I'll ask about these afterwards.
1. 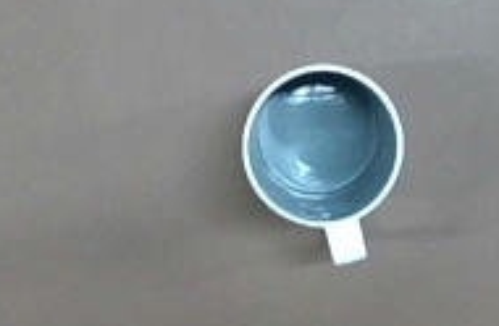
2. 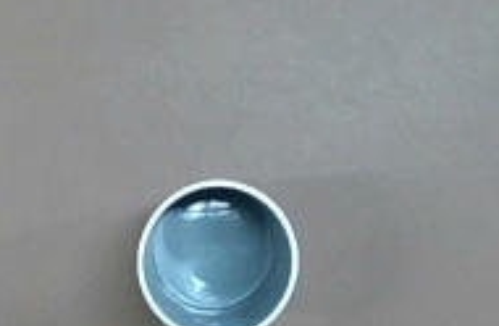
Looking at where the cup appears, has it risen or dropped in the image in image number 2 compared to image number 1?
Dropped
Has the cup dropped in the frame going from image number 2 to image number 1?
No
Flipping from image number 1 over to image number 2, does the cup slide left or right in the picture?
Left
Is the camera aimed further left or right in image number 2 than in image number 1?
Right
